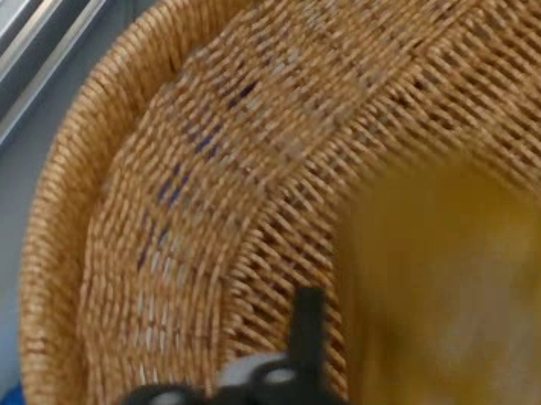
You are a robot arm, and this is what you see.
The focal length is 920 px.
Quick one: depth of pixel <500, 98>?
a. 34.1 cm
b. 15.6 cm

a.

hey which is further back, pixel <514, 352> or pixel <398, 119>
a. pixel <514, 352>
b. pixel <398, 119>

b.

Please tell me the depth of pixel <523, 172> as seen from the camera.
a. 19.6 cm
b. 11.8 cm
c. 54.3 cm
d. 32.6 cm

d.

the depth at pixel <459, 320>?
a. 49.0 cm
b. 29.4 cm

b.

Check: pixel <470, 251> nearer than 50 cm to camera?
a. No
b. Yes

b.

